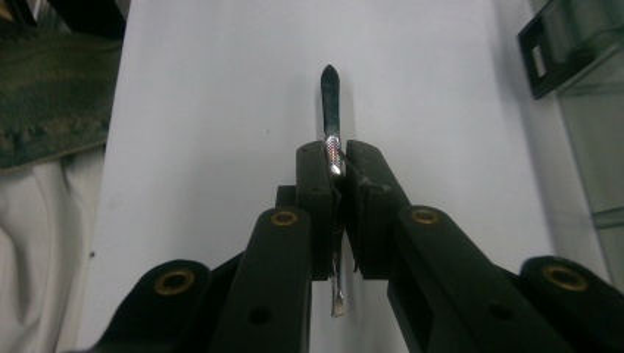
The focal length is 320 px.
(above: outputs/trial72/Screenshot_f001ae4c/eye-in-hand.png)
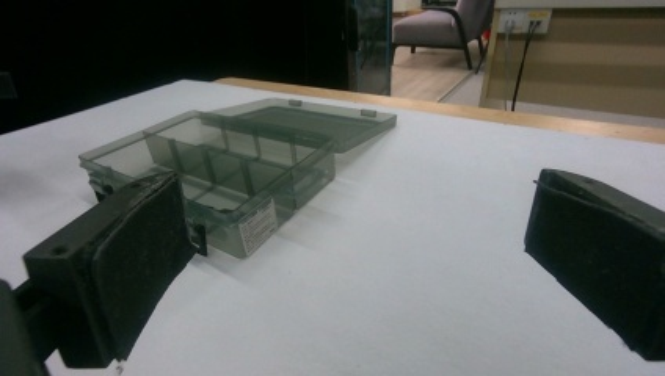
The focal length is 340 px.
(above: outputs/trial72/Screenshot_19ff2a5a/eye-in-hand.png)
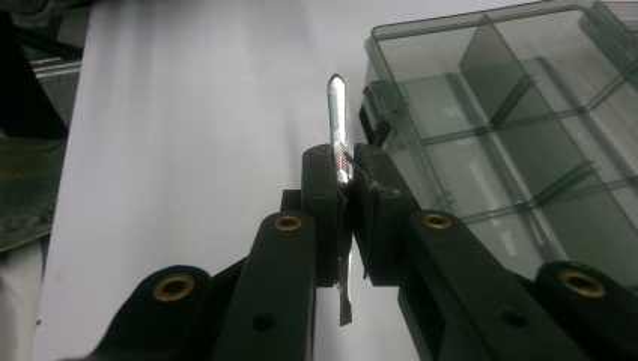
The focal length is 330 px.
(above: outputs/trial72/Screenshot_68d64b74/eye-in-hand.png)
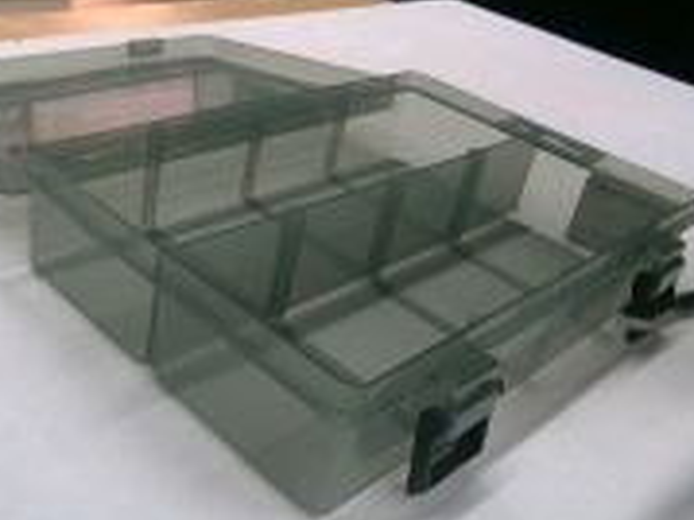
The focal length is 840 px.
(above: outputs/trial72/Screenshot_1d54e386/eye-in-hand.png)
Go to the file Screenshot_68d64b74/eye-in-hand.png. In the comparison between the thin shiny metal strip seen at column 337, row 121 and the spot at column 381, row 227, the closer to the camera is the spot at column 381, row 227.
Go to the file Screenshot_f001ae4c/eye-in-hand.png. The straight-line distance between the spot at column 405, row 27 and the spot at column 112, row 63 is 10 inches.
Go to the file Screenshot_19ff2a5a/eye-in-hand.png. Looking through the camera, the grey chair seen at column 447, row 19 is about 107 inches away.
